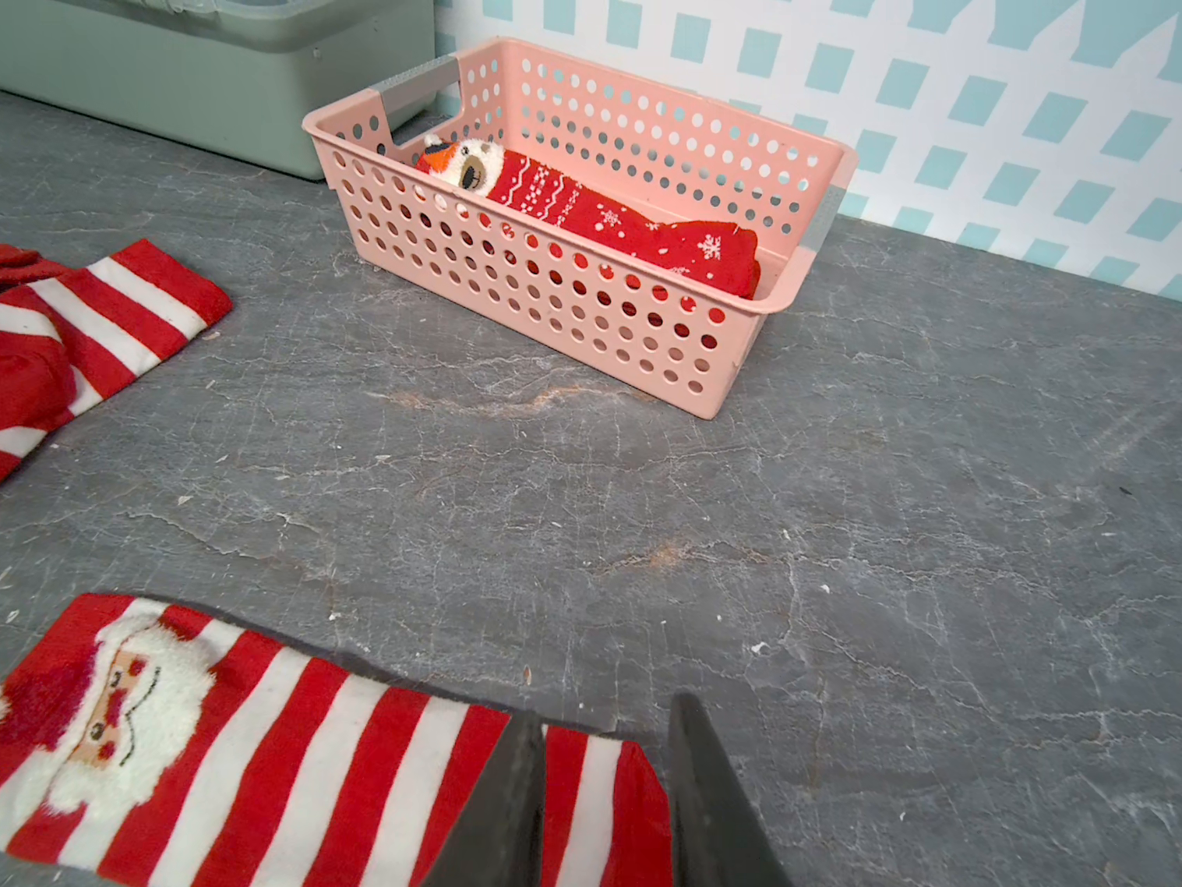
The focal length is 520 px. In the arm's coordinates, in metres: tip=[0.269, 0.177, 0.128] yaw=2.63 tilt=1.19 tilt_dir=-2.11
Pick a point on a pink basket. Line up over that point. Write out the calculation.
Pink basket: pixel (654, 144)
Spot straight below the gripper: (571, 848)
Error right in the picture ~ 0.044 m
Error up in the picture ~ 0.432 m
Picture right, in the arm's axes = (cos(yaw), sin(yaw)) = (cos(2.63), sin(2.63)) = (-0.872, 0.490)
Picture up, in the arm's axes = (-sin(yaw), cos(yaw)) = (-0.490, -0.872)
Move = error right * picture right + error up * picture up = 0.044 * (-0.872, 0.490) + 0.432 * (-0.490, -0.872) = (-0.250, -0.355) m
New position = tip + move = (0.269, 0.177) + (-0.250, -0.355) = (0.019, -0.178) m
Distance to move = sqrt((-0.250)**2 + (-0.355)**2) = 0.434 m
Lined up before the move (within 0.02 m)? 0.434 >= 0.02, so no
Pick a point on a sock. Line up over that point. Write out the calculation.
Sock: pixel (285, 816)
Spot straight below the gripper: (571, 848)
Error right in the picture ~ -0.098 m
Error up in the picture ~ 0.005 m
Picture right, in the arm's axes = (cos(yaw), sin(yaw)) = (cos(2.63), sin(2.63)) = (-0.872, 0.490)
Picture up, in the arm's axes = (-sin(yaw), cos(yaw)) = (-0.490, -0.872)
Move = error right * picture right + error up * picture up = -0.098 * (-0.872, 0.490) + 0.005 * (-0.490, -0.872) = (0.083, -0.052) m
New position = tip + move = (0.269, 0.177) + (0.083, -0.052) = (0.352, 0.125) m
Distance to move = sqrt(0.083**2 + (-0.052)**2) = 0.098 m
Lined up before the move (within 0.02 m)? 0.098 >= 0.02, so no
